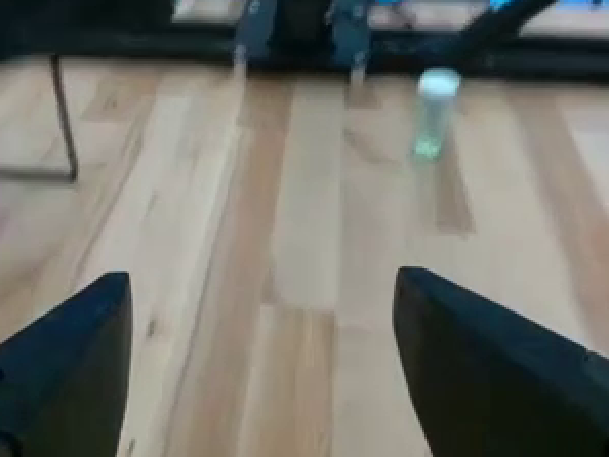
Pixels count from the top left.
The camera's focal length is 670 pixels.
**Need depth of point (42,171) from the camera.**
Its depth is about 0.481 meters.

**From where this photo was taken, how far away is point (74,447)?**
About 0.073 meters from the camera.

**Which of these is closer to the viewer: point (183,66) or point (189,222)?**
I'd say point (189,222).

